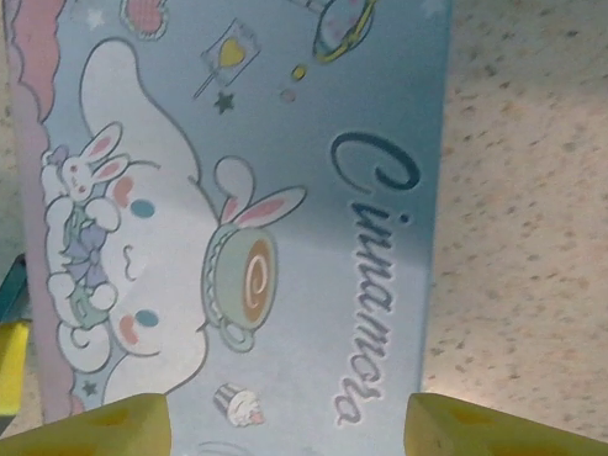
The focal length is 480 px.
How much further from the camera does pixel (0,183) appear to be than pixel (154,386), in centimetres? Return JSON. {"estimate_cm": 9.1}
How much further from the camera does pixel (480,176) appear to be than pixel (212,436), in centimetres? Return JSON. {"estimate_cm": 4.1}
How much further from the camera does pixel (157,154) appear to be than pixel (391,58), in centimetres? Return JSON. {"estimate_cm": 2.0}
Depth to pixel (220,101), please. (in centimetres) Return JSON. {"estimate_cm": 12.9}
